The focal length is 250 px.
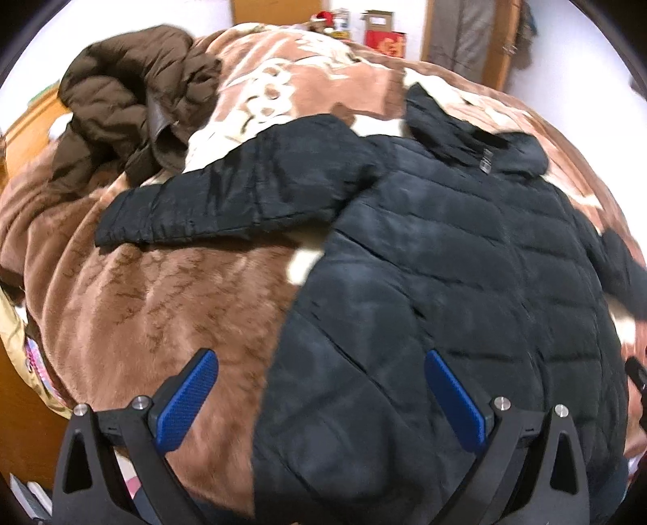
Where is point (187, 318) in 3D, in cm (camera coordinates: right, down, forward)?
(-13.2, 4.1, 22.1)

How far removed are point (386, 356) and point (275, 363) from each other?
3.24 inches

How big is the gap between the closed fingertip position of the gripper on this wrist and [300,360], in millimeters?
47

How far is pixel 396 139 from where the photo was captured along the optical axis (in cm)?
34.2

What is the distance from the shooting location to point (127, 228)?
0.277 meters

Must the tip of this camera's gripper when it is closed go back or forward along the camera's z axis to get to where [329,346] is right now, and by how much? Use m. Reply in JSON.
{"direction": "forward", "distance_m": 0.045}

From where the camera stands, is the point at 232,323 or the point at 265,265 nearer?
the point at 232,323

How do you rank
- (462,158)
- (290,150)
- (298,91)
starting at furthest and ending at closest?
(298,91) > (462,158) > (290,150)

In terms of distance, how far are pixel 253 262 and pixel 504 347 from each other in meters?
0.274

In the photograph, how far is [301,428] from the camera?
0.454ft

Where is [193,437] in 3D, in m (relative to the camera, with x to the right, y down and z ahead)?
(-0.103, 0.131, 0.152)

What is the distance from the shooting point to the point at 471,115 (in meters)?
0.486

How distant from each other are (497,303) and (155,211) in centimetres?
43.4

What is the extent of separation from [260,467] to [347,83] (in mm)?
706

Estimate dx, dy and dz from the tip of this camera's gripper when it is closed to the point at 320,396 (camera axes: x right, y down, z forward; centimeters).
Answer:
(0.1, 4.5, 2.2)

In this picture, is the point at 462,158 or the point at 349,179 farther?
the point at 462,158

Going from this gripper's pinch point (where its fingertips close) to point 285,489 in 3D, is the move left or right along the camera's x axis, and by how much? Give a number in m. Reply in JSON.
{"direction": "left", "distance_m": 0.021}

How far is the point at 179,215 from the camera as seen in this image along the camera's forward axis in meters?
0.281

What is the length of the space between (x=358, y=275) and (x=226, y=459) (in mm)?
192

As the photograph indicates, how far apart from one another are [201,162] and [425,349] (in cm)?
42.5

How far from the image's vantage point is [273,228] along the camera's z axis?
10.26 inches

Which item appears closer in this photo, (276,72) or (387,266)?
(387,266)

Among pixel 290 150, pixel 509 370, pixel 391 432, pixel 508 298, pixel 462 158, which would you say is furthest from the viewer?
pixel 462 158

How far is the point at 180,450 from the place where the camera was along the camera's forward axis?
144 millimetres

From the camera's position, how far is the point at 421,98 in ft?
1.105

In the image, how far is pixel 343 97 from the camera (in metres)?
0.475

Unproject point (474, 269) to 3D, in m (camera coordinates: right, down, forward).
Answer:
(0.163, -0.008, 0.227)
